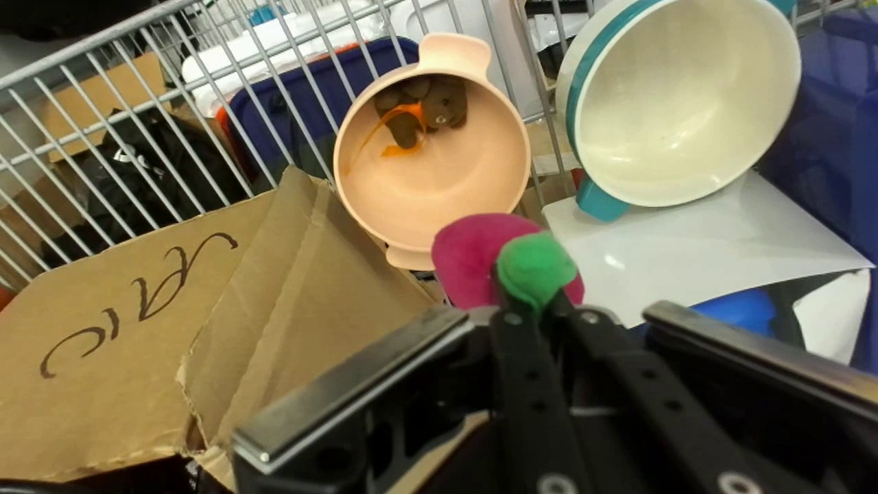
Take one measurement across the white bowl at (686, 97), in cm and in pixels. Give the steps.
Real size ≈ 12.9 cm
Opposite edges: (565, 120), (801, 68)
Size in pixels = √((801 − 565)² + (120 − 68)²) = 242 px
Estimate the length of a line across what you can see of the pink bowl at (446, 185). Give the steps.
Real size ≈ 11.5 cm
Opposite edges: (349, 213), (505, 96)
Size in pixels = √((505 − 349)² + (213 − 96)²) = 195 px
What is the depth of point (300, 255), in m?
0.291
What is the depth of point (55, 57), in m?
0.303
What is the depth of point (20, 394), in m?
0.253
